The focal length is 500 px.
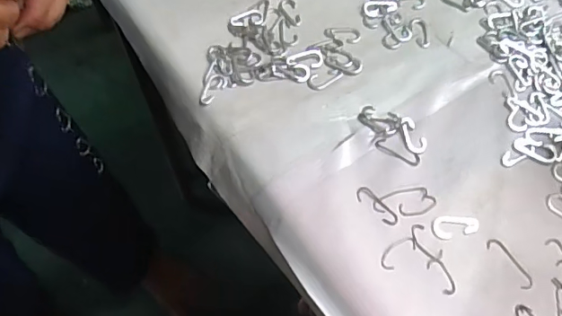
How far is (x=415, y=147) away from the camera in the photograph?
446 mm

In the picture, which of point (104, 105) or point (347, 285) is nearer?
point (347, 285)

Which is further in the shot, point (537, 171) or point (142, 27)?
point (142, 27)

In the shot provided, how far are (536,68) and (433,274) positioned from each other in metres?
0.238

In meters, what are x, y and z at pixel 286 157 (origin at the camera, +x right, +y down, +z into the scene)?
(0.005, 0.000, 0.438)

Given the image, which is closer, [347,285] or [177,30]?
[347,285]

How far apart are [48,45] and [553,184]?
1326mm

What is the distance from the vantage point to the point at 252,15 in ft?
1.714

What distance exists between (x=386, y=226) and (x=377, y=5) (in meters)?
0.250

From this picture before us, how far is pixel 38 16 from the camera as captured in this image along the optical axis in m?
0.358

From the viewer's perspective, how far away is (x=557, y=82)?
0.479 meters

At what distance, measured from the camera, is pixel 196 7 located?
523 millimetres

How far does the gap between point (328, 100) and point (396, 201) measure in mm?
117

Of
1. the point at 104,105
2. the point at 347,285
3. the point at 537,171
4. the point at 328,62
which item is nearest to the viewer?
the point at 347,285

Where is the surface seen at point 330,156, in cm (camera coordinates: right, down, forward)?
(4.4, -0.1, 44.1)

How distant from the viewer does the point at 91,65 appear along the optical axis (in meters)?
1.481

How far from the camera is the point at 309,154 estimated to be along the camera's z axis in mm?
440

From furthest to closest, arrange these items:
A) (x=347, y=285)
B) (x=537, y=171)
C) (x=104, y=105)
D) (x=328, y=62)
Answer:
1. (x=104, y=105)
2. (x=328, y=62)
3. (x=537, y=171)
4. (x=347, y=285)

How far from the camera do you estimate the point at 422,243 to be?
403mm

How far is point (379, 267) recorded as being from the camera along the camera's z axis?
1.286ft

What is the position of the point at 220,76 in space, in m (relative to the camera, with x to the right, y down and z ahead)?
(-0.058, -0.078, 0.483)

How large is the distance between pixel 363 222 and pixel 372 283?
5.0 centimetres

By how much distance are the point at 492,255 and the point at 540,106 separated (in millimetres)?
159
